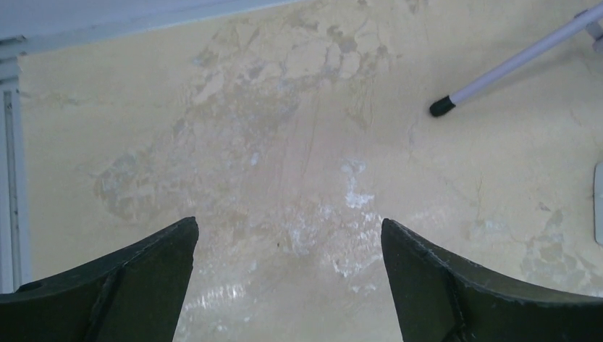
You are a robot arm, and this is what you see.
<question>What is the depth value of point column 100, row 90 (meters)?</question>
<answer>about 0.374 m</answer>
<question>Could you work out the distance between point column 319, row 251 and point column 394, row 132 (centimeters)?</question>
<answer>about 16.7 cm</answer>
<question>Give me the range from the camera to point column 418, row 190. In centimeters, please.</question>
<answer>about 35.6 cm</answer>
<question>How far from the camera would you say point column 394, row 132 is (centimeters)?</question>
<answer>about 37.5 cm</answer>
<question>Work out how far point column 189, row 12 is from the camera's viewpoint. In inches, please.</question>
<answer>about 16.2 in</answer>
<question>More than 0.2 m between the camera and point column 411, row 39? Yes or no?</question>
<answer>yes</answer>
